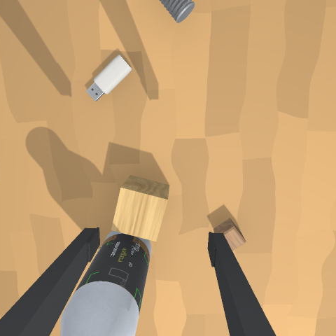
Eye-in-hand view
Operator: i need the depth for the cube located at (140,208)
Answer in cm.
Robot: The cube located at (140,208) lies at roughly 20.4 centimetres from the camera.
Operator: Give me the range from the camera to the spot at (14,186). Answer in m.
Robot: The distance between the lens and the spot at (14,186) is 0.249 metres.
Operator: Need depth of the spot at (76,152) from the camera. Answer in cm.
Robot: From the viewpoint of this photo, the spot at (76,152) is 23.8 centimetres away.
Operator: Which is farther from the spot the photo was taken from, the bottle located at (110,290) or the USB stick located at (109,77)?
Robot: As for the bottle located at (110,290) and the USB stick located at (109,77), the farther away is the USB stick.
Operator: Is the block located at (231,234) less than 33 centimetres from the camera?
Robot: Yes
